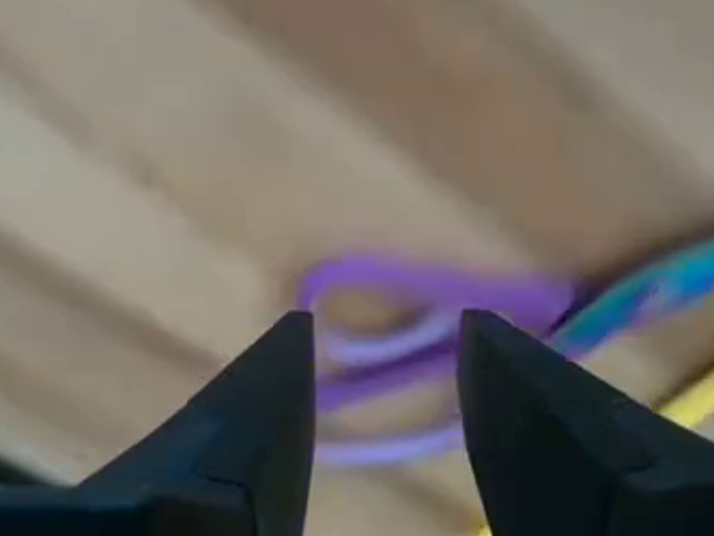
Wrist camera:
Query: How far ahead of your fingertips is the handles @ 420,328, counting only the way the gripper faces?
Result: about 80 mm
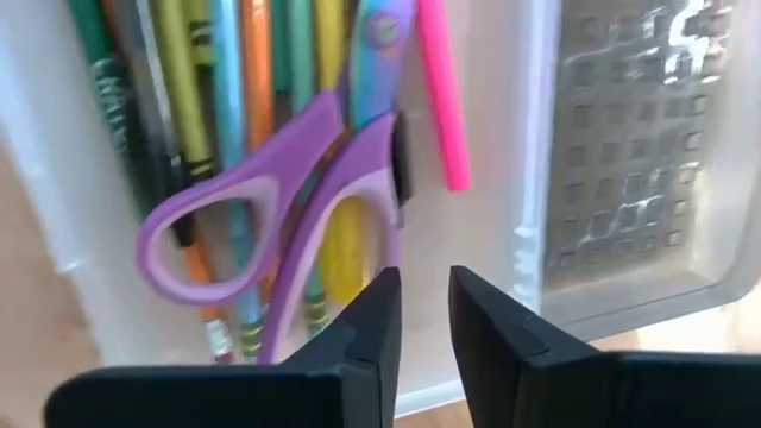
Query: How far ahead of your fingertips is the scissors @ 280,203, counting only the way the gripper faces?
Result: about 5 mm
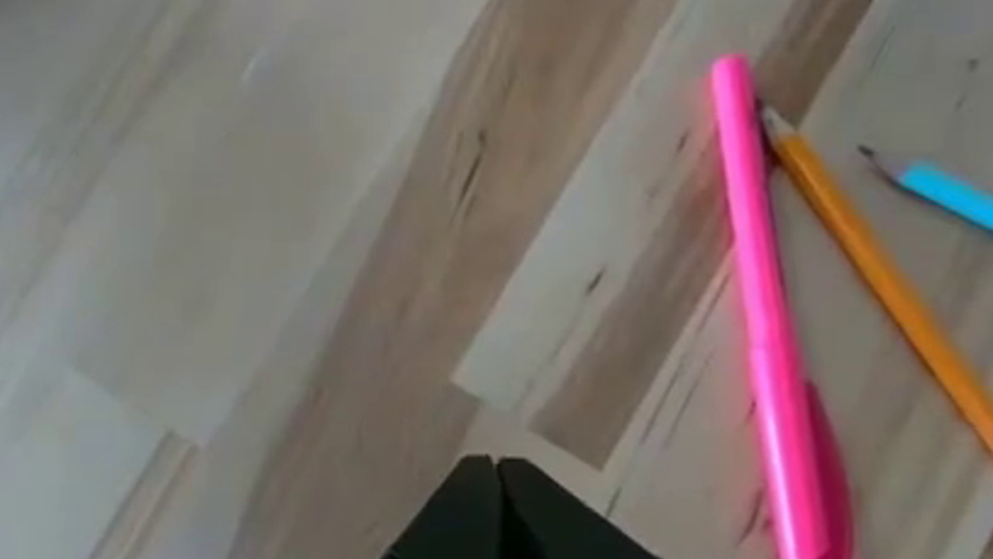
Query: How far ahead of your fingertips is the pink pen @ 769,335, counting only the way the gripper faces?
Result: about 90 mm
